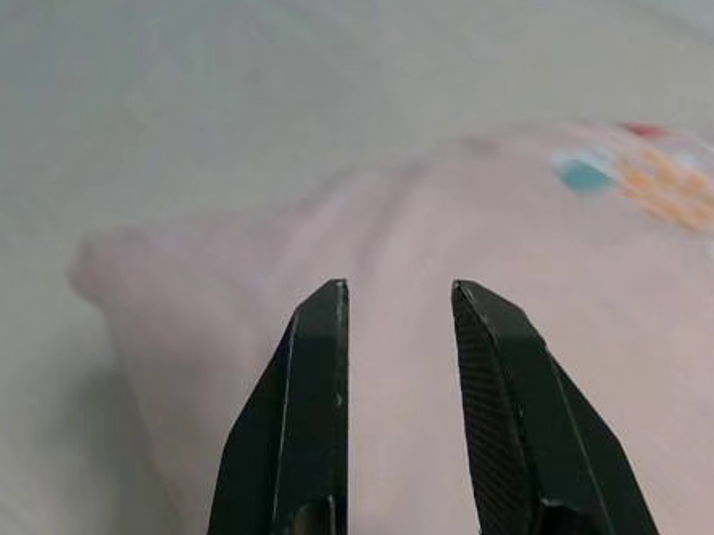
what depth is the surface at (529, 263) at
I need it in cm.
About 28.7 cm.
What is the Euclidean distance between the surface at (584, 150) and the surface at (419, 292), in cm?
About 13.1 cm.
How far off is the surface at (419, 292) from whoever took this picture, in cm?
About 27.8 cm.
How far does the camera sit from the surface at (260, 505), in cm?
About 6.9 cm.
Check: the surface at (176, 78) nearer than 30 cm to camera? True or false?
False.
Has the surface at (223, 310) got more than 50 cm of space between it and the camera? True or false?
False.
